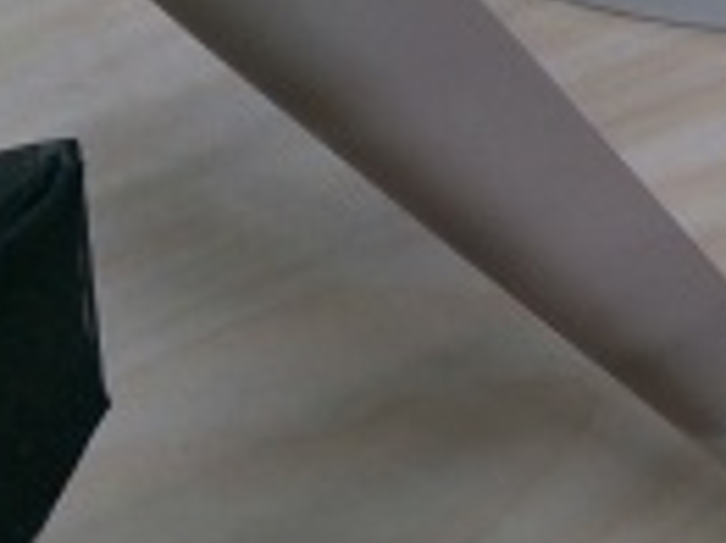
**Question:** How far away from the viewer does the surface at column 529, row 340 sit (meters)?
**Answer:** 0.164 m

**Question:** How far off is the surface at column 568, row 512 from the surface at column 623, row 401 (meters)?
**Answer:** 0.017 m

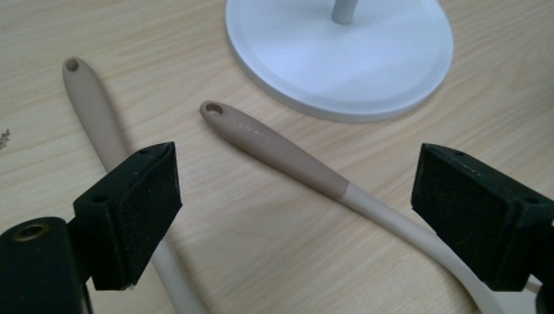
**Question:** How far away from the viewer does the surface at column 350, row 47 sit (meters)?
**Answer:** 0.246 m

**Question:** How far off is the surface at column 318, row 168 from the surface at column 350, row 47 (meters)?
**Answer:** 0.121 m

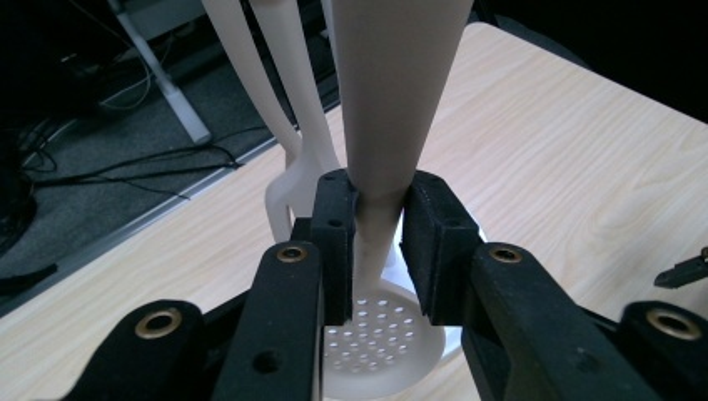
**Question:** How far away from the viewer does the surface at column 576, row 166 sit (meters)?
**Answer:** 0.423 m

**Question:** How far off is the surface at column 34, row 50 from the surface at column 628, row 96 (meters)?
**Answer:** 1.644 m

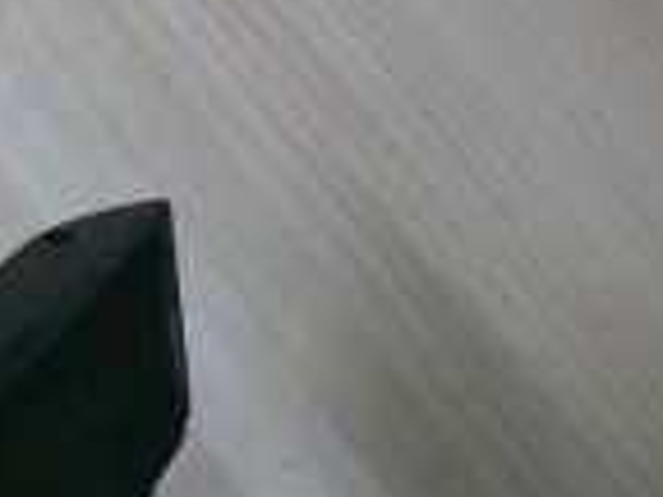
**Question:** How far away from the viewer does the surface at column 435, row 292 sit (meters)?
**Answer:** 0.128 m

**Question:** How far off is the surface at column 545, row 98 from the surface at column 273, row 11 (meters)?
**Answer:** 0.038 m

